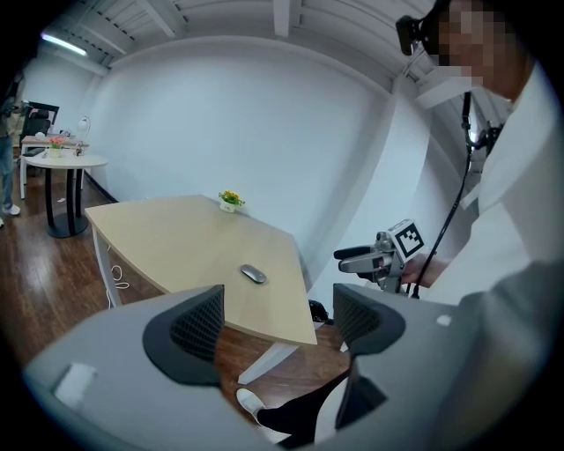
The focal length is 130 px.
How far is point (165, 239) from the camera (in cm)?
42.1
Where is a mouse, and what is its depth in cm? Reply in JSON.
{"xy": [254, 274], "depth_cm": 47.2}
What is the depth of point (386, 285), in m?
0.22
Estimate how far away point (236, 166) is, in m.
1.12
